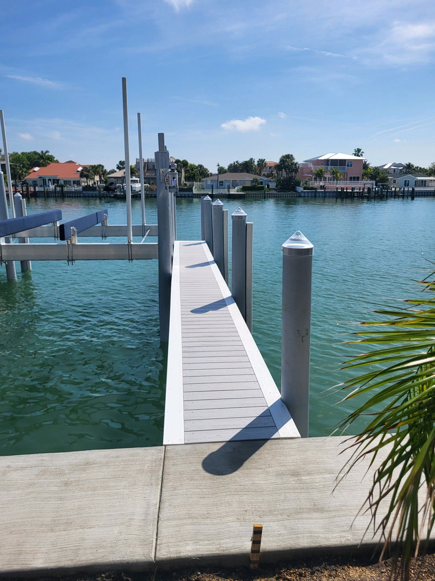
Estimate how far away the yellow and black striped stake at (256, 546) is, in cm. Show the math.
Opposite edges: (258, 523), (253, 569)
Actual size ≈ 23.0 cm
Apparent size = sqrt((258 - 253)^2 + (569 - 523)^2) = 46 px
Focal length ≈ 430 px
Distance from the camera = focal length * actual size / apparent size = 430 * 23.0 / 46 = 215.0 cm
